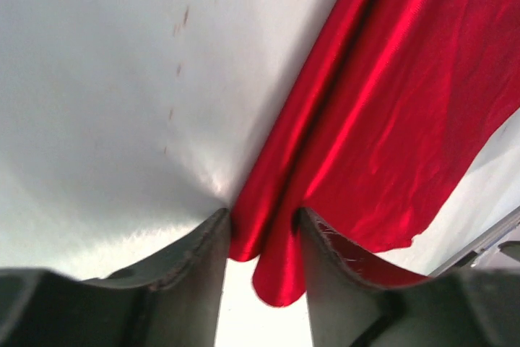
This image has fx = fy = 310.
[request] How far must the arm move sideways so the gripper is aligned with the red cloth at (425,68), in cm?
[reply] 9.3 centimetres to the right.
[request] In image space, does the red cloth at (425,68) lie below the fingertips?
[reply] No.
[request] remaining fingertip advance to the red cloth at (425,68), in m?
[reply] 0.073 metres.
